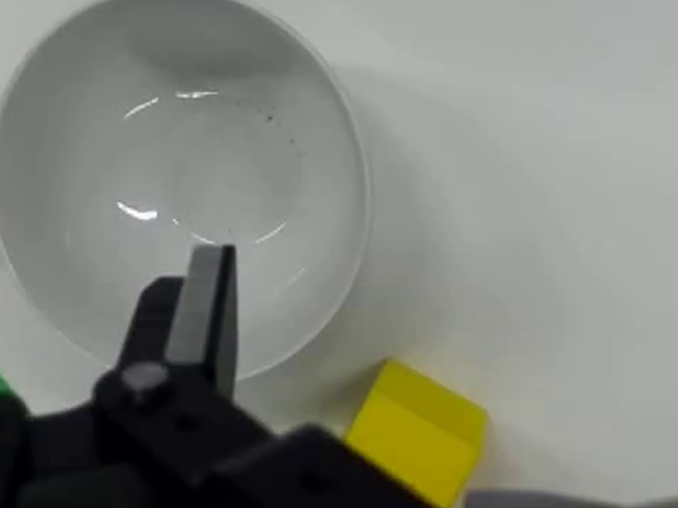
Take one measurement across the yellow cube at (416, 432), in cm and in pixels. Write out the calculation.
Real span: about 5.0 cm
Edge pixels: (363, 403), (474, 465)
Span in pixels = sqrt((474 - 363)^2 + (465 - 403)^2) = 127 px
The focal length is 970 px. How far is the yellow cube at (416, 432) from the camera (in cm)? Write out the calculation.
Distance = focal length * real span / span in pixels = 970 * 5.0 / 127 = 38.2 cm
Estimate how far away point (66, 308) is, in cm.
39.1
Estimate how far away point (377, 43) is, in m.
0.42
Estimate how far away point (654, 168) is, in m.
0.40
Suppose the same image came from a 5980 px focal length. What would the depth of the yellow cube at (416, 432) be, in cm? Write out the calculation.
Distance = focal length * real span / span in pixels = 5980 * 5.0 / 127 = 235.4 cm
